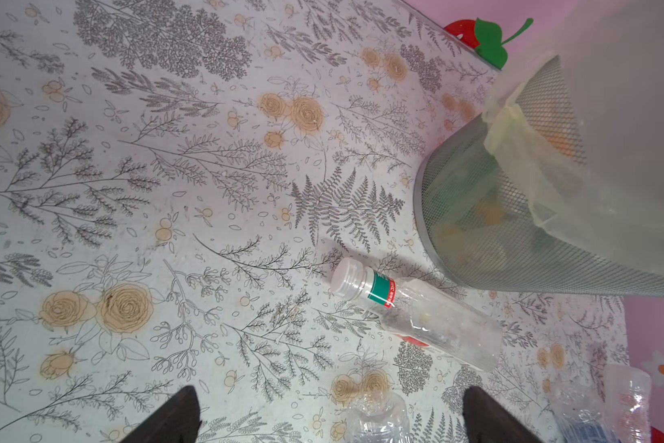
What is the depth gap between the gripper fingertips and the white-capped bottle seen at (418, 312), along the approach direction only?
154 mm

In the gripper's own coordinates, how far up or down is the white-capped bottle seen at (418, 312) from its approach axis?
95 mm down

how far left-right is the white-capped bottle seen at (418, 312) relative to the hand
85 mm right

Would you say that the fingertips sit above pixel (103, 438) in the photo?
yes

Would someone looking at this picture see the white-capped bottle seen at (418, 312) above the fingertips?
yes

